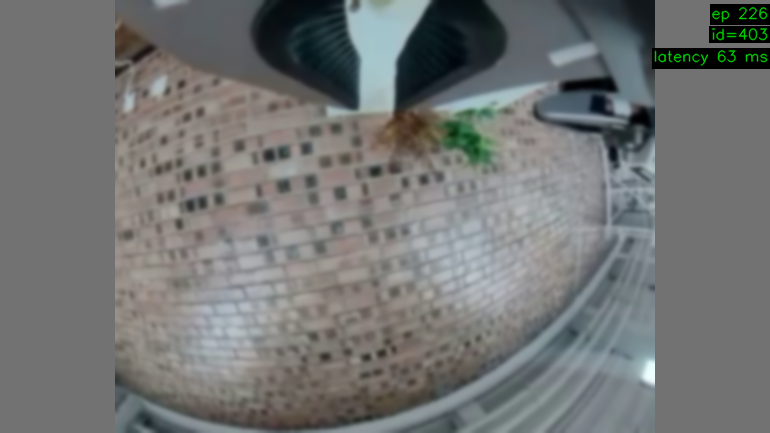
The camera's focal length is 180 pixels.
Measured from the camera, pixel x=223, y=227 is 0.524m away.
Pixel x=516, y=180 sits 0.844m from the camera.
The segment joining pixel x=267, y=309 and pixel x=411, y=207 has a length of 0.685m.
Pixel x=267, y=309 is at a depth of 0.592m.
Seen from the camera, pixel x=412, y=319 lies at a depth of 0.752m.
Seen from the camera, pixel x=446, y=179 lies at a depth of 0.731m.
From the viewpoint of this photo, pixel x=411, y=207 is 0.702m away.
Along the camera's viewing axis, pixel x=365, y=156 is 0.637m out.
